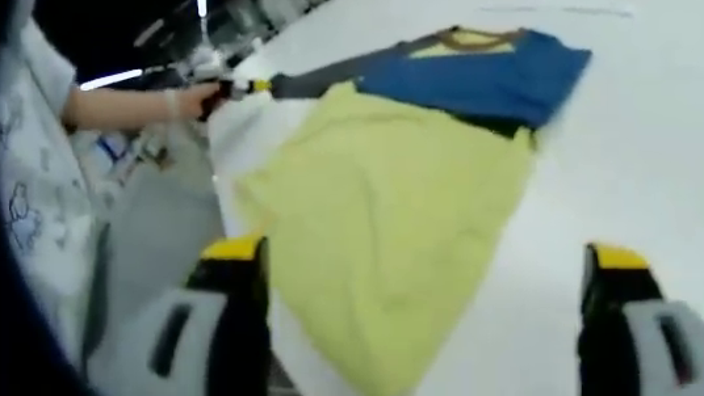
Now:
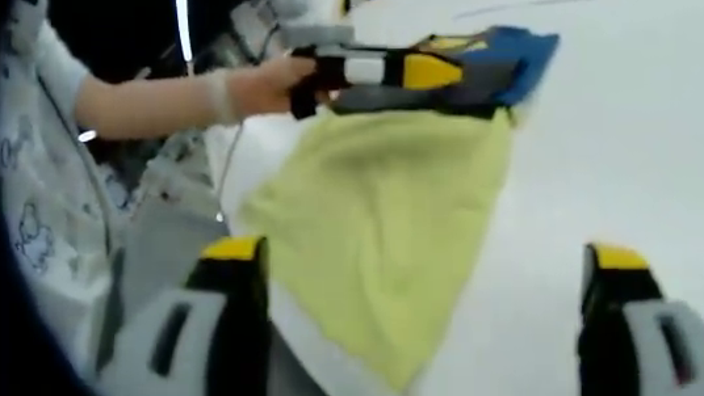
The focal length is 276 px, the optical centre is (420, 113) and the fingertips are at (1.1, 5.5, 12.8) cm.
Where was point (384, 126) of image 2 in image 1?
[395, 122]
